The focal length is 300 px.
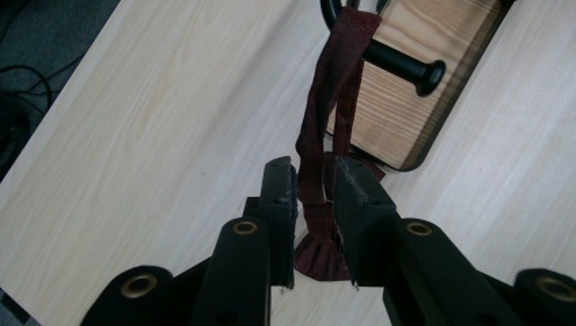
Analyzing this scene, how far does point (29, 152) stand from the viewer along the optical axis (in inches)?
13.48

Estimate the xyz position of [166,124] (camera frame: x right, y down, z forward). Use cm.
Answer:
(-13.2, -4.2, 31.9)

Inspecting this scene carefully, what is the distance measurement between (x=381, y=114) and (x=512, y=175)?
0.129 meters

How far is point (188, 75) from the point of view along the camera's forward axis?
32.2 cm

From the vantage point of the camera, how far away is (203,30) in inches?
12.83

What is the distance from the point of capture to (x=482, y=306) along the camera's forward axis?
50mm

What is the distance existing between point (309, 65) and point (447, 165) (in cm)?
16.6

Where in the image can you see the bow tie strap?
(333, 88)

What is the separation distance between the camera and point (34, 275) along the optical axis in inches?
12.73

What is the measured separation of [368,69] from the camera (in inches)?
11.20

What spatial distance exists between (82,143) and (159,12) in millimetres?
173

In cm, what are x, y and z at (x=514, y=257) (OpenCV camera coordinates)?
(19.8, 8.3, 25.7)

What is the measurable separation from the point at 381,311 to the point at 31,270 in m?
0.373

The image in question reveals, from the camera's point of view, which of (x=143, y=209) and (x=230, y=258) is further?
(x=143, y=209)

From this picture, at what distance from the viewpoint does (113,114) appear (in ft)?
1.084

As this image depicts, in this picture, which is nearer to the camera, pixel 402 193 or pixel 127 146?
pixel 402 193

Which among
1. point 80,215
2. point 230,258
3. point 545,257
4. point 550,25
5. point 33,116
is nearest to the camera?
point 230,258

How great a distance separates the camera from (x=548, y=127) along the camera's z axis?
0.265 metres
